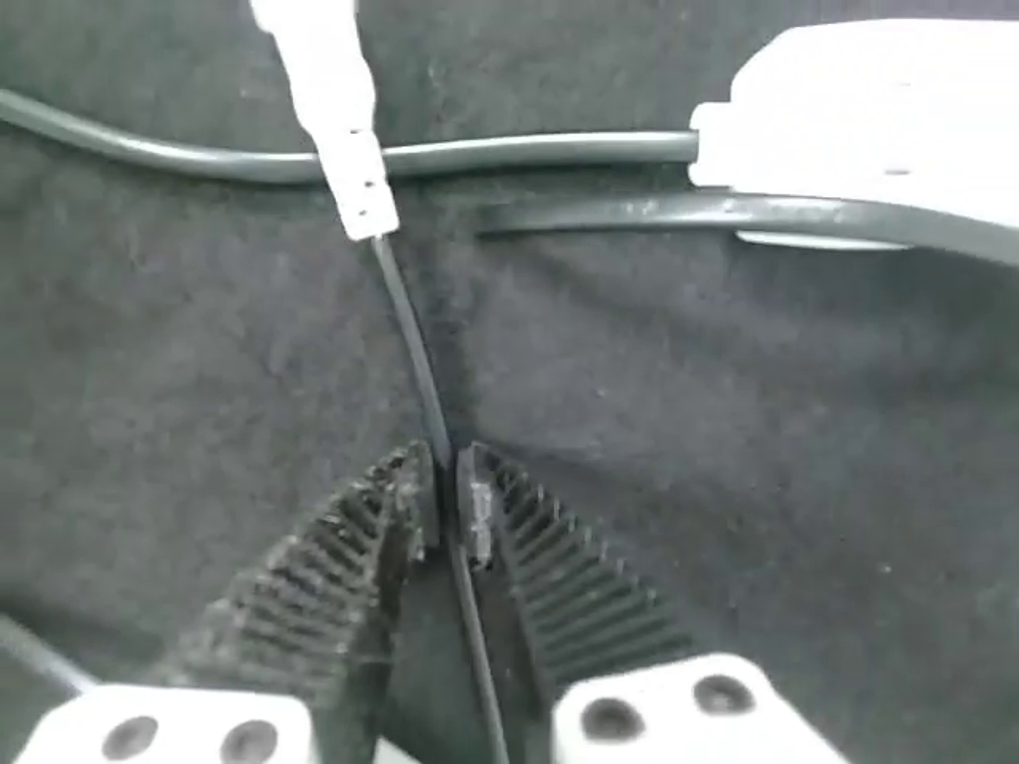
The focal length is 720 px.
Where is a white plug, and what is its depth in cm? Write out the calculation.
Pixel: (312, 31)
Edges: (302, 124), (375, 93)
Apparent size = √((375 - 302)² + (124 - 93)²) = 79 px
True size ≈ 1.3 cm
Depth = focal length · true size / apparent size = 720 · 1.3 / 79 = 11.8 cm
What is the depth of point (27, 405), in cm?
12.1
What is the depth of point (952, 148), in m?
0.109
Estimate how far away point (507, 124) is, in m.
0.119
